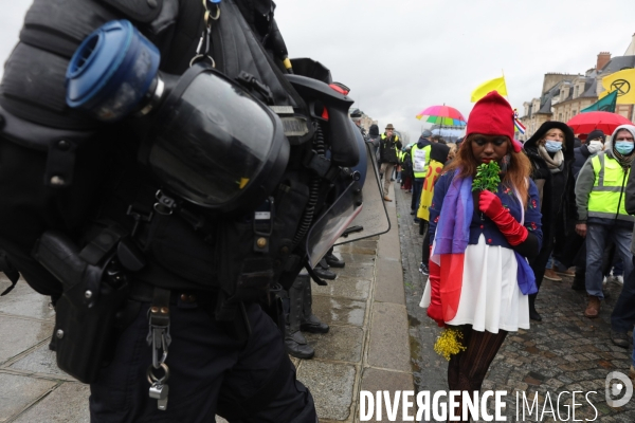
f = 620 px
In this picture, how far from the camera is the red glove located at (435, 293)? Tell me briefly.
285 cm, roughly.

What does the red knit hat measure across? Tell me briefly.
I'd put it at 24 cm.

